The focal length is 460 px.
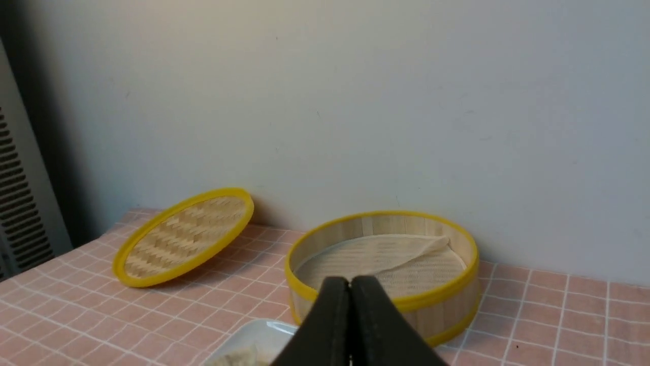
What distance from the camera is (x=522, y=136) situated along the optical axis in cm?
61.7

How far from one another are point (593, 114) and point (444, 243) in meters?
0.261

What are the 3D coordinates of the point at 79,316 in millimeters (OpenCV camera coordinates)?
(-380, 186, 689)

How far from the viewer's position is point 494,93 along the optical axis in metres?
0.615

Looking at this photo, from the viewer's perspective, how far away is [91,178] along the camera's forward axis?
1167 millimetres

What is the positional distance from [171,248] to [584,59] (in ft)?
2.278

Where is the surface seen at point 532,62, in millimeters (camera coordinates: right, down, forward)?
(248, -161, 579)

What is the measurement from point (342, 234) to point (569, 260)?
33.1 centimetres

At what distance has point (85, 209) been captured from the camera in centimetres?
122.9

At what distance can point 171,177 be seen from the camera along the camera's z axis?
1.009m

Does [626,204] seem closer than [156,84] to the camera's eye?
Yes

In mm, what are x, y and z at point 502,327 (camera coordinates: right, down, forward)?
(202, 164, 557)

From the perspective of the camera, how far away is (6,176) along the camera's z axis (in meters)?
0.951

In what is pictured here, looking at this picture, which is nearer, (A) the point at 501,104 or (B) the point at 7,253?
(A) the point at 501,104

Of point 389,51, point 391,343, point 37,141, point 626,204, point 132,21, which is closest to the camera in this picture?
point 391,343

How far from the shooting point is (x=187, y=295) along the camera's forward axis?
71.0cm

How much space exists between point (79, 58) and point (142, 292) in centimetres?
58.8

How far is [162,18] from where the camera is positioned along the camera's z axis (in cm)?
85.7

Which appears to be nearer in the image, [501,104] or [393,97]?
[501,104]

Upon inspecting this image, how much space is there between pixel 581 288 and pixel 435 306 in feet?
0.754

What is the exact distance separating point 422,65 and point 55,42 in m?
0.858

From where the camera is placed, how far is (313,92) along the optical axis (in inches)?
29.64

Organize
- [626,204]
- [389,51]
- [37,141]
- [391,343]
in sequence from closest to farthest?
[391,343], [626,204], [389,51], [37,141]
